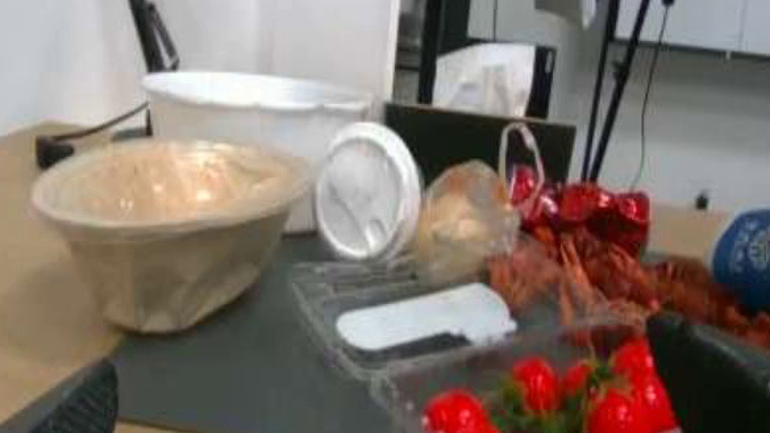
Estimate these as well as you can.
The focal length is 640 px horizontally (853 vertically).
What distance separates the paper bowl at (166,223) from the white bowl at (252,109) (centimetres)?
The estimated distance from the white bowl at (252,109) to the paper bowl at (166,223) is 19.9 centimetres.
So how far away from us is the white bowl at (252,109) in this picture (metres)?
The distance from the camera to the white bowl at (252,109) is 0.496 metres.
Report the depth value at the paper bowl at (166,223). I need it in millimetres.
The camera sees the paper bowl at (166,223) at a depth of 316 millimetres.
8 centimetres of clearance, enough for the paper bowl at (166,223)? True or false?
false
